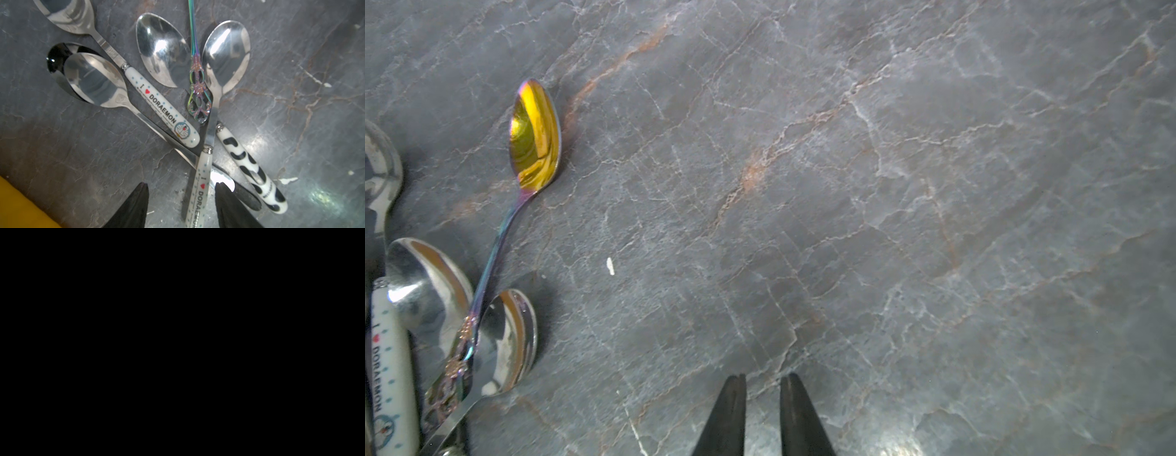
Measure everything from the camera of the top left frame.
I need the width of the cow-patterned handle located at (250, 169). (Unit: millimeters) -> About 14 mm.
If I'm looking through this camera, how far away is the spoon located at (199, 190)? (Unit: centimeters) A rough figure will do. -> It's about 11 cm away.
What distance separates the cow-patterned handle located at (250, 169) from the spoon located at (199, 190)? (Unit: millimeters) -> Best guess: 45 mm.
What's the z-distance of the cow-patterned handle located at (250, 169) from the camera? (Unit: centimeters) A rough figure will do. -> 11 cm or so.
